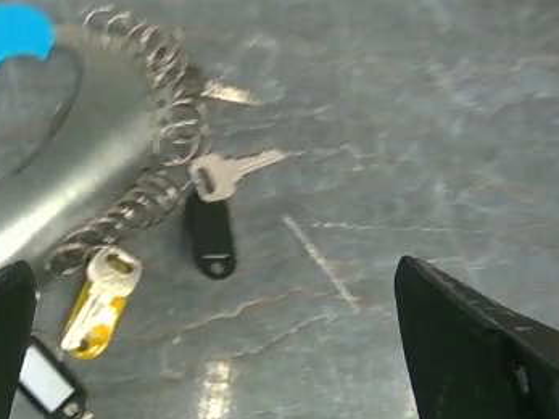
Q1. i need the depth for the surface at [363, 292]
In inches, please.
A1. 14.0 in.

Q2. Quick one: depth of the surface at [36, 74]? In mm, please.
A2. 298 mm.

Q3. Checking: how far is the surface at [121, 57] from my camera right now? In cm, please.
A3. 31.4 cm.

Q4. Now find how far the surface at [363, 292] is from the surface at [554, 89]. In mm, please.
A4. 192 mm.

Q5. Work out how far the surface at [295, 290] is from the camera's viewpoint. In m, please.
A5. 0.340 m.

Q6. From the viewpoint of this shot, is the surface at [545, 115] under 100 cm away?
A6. Yes.

